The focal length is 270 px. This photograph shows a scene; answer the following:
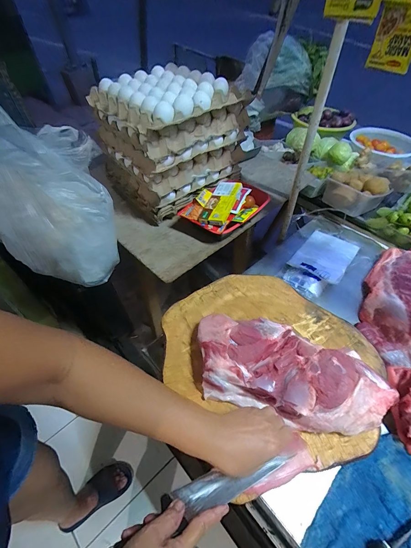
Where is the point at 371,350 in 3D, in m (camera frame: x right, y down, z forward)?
(0.333, 0.154, 0.538)

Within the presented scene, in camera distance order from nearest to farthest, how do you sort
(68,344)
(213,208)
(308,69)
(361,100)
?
1. (68,344)
2. (213,208)
3. (308,69)
4. (361,100)

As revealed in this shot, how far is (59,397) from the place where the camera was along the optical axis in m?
0.313

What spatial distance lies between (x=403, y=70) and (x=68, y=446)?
1452 millimetres

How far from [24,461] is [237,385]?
18.03 inches

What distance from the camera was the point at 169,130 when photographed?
55.7 centimetres

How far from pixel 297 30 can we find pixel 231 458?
1402 millimetres

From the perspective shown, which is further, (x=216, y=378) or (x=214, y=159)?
(x=214, y=159)

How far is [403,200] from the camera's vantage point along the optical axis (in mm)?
921

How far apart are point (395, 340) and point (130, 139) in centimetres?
75.4

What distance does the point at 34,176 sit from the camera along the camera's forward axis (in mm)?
514

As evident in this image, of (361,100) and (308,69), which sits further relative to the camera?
(361,100)

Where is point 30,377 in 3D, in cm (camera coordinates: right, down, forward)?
(-17.3, 10.3, 26.8)

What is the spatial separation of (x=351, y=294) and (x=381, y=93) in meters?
1.074

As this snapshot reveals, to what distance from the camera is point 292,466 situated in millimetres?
410

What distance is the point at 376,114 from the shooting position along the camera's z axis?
4.197ft

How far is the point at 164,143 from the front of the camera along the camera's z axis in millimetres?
581

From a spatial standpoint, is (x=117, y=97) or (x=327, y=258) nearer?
(x=117, y=97)

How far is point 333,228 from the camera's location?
2.964 ft

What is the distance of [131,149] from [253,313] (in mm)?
479

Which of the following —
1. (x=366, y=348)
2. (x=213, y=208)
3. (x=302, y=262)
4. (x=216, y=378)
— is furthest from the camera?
(x=302, y=262)

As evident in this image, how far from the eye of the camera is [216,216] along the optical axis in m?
0.612

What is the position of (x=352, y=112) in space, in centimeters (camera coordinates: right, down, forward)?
(69.3, -75.9, 126.7)
